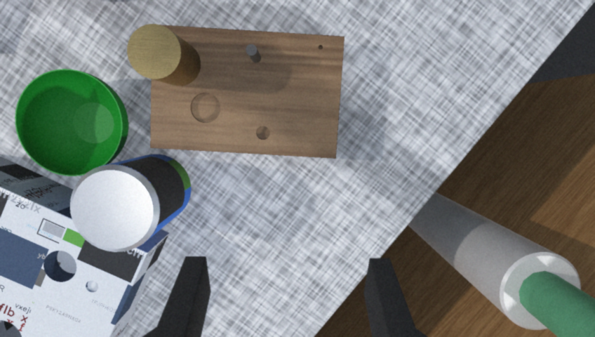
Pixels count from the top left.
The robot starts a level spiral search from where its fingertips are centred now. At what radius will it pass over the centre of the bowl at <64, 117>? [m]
0.219
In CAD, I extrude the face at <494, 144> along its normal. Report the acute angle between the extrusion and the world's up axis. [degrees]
90
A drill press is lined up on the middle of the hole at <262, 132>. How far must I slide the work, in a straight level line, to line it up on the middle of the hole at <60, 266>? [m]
0.229
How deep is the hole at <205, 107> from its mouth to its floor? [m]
0.005
